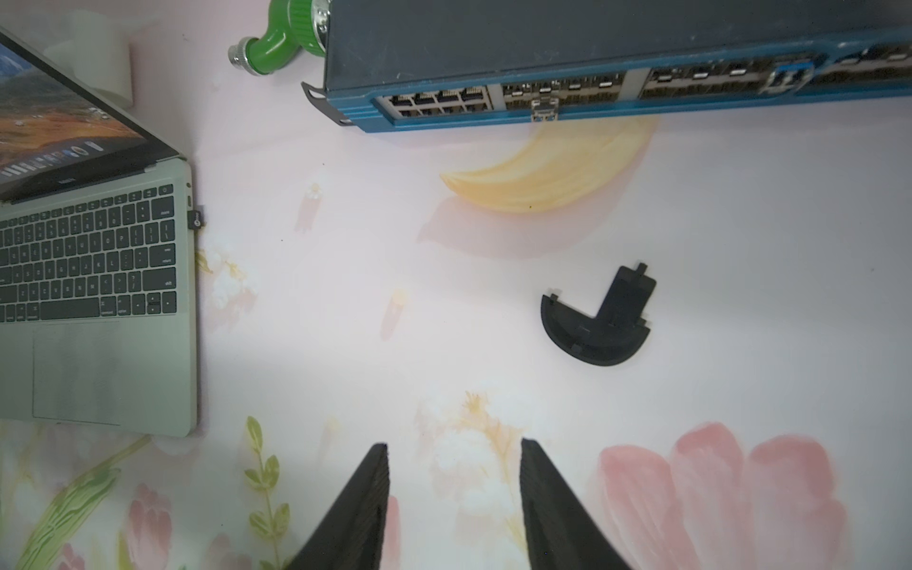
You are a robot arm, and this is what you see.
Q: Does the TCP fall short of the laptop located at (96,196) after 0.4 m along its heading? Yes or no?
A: No.
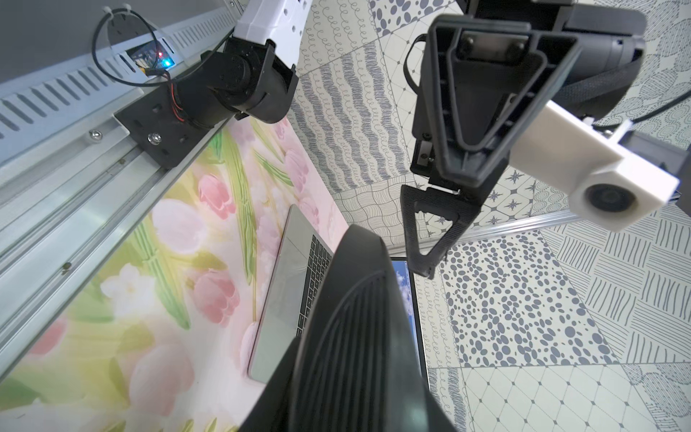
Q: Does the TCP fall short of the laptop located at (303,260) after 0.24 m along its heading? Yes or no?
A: Yes.
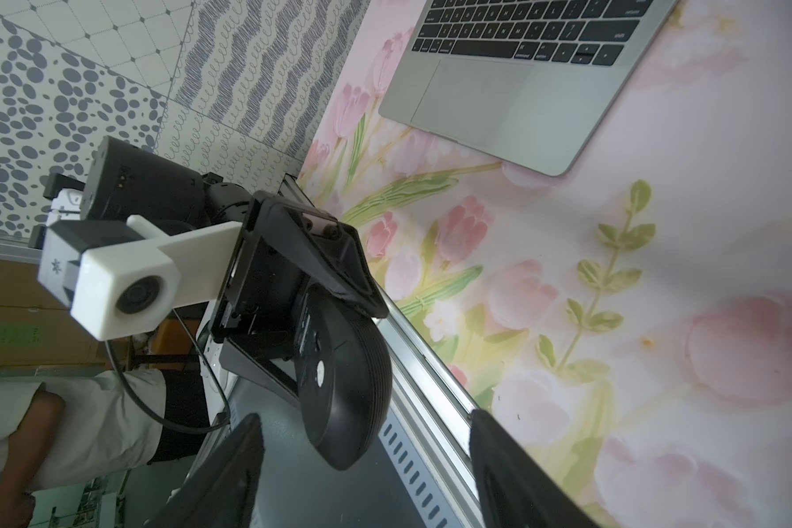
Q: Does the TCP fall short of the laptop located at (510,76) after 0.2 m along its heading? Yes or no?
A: Yes.
